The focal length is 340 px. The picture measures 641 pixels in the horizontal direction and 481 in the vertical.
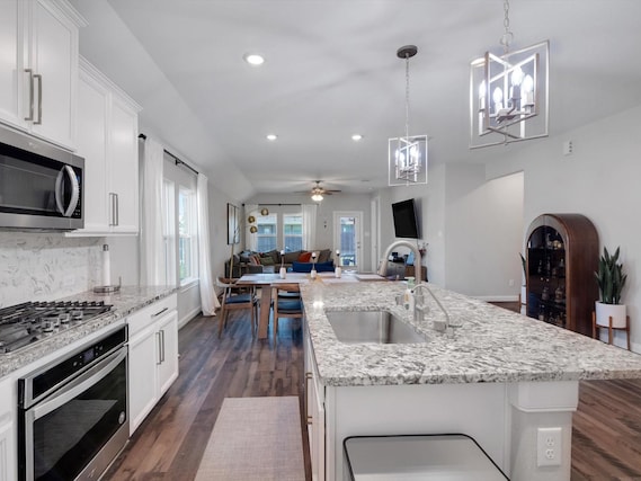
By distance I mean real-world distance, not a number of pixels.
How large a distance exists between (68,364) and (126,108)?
6.12 ft

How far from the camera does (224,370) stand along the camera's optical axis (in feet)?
10.9

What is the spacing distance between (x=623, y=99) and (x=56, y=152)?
4.76 meters

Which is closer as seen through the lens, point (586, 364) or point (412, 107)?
point (586, 364)

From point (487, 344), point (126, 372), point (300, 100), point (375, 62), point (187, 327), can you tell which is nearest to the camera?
point (487, 344)

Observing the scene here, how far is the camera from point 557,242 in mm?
4360

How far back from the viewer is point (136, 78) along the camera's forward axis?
2.54 metres

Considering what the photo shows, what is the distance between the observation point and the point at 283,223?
10692 mm

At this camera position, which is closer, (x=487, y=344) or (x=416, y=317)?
(x=487, y=344)

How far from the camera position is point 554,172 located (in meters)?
4.82

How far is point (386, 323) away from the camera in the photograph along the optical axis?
1.90 meters

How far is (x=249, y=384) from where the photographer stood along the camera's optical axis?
300 centimetres

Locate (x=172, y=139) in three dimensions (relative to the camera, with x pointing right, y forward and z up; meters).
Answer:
(-1.70, 3.86, 1.16)

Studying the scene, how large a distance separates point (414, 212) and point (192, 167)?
4.81 m

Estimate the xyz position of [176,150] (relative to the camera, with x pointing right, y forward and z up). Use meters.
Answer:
(-1.85, 4.30, 1.15)

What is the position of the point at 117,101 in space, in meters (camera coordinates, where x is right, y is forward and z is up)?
(-1.42, 2.33, 0.97)

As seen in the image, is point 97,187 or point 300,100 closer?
point 97,187

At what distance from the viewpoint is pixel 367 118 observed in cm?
389

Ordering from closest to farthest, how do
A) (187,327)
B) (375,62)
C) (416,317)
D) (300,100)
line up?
1. (416,317)
2. (375,62)
3. (300,100)
4. (187,327)

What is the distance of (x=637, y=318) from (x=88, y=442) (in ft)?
16.1

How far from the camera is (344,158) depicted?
589 centimetres

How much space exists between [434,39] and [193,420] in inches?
122

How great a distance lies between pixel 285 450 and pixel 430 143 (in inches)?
175
